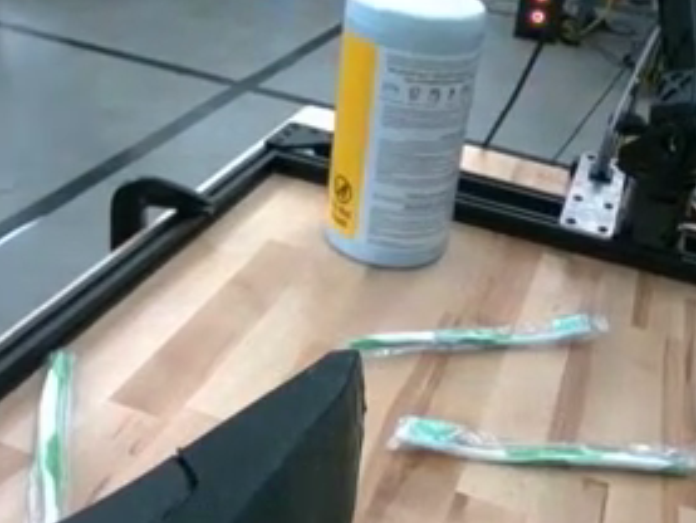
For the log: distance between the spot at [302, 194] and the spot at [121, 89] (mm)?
around 2628 millimeters

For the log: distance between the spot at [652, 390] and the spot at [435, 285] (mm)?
around 191 millimeters

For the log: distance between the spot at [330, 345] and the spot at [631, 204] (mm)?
around 312 millimeters

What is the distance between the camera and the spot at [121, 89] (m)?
around 3.208 meters

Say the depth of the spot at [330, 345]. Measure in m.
around 0.585 meters

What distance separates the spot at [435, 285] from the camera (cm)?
around 66.4 centimeters

